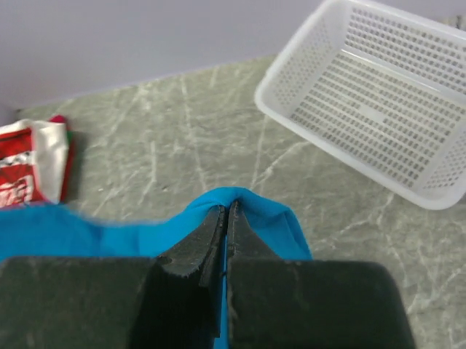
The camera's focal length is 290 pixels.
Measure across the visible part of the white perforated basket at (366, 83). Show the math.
Real size ≈ 26.6 cm
Edges: (346, 164), (432, 21)
Size in the image = √((432 − 346)² + (164 − 21)²) = 167 px
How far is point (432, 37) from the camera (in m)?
0.45
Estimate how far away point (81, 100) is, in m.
0.78
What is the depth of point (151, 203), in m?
0.63
